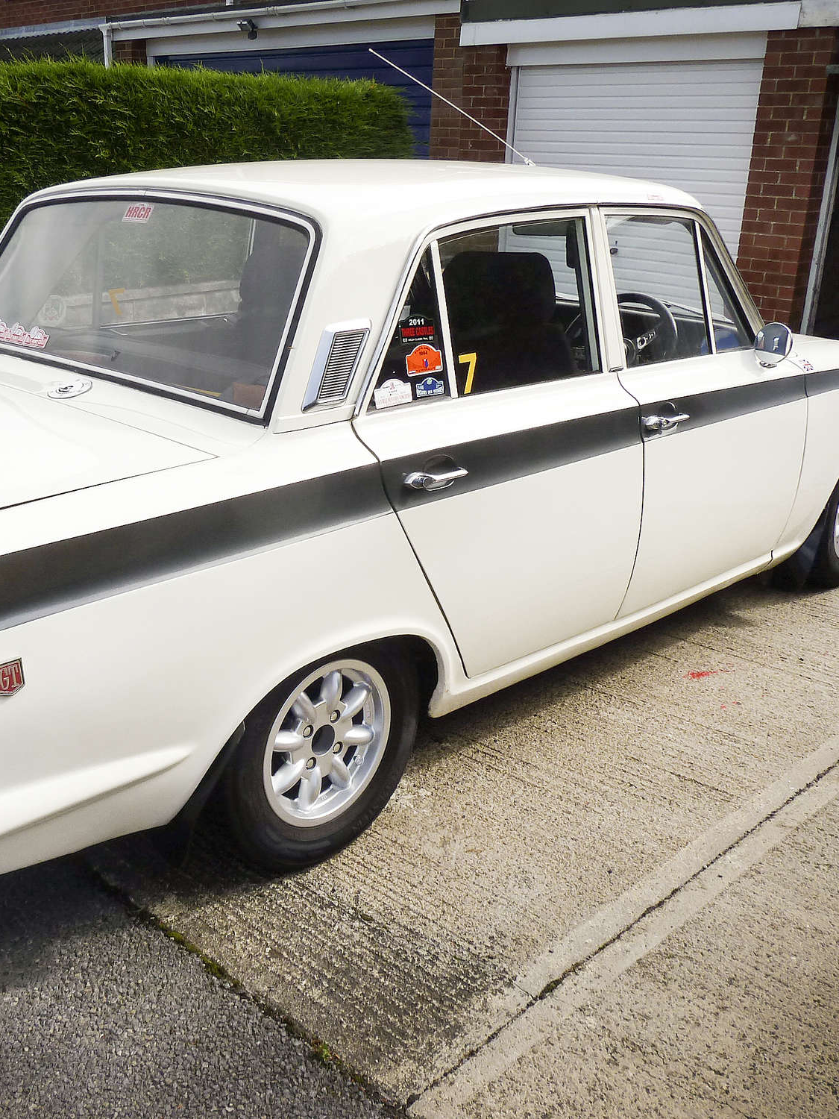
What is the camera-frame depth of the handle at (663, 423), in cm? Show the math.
Edge pixels: (642, 422), (689, 418)
True size parallel to the image plane ~ 11.4 cm
Size in pixels = sqrt((689 - 642)**2 + (422 - 418)**2) = 47 px
Focal length ~ 1080 px
Depth = focal length * true size / size in pixels = 1080 * 11.4 / 47 = 262.0 cm
